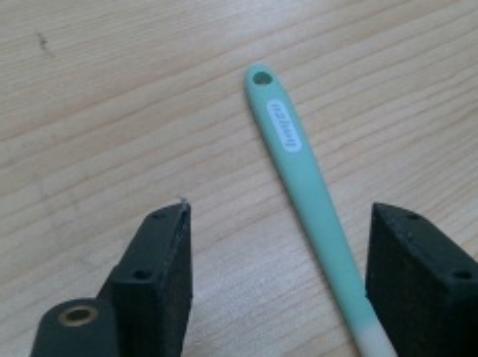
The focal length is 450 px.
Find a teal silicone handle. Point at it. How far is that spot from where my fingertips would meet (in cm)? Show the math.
Where the fingertips would meet: pixel (272, 243), depth ≈ 11.4 cm
Teal silicone handle: pixel (273, 113), depth ≈ 16.7 cm
Forward = object depth − fingertip depth = 16.7 − 11.4 = 5.3 cm
Right of the fingertips ≈ 0.5 cm
Down from the fingertips ≈ -4.5 cm
Distance = √(forward² + right² + down²) = √(5.3² + 0.5² + (-4.5)²) = 7.0 cm
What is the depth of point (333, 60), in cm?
19.0
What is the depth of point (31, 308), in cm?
13.9
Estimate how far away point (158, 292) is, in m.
0.073
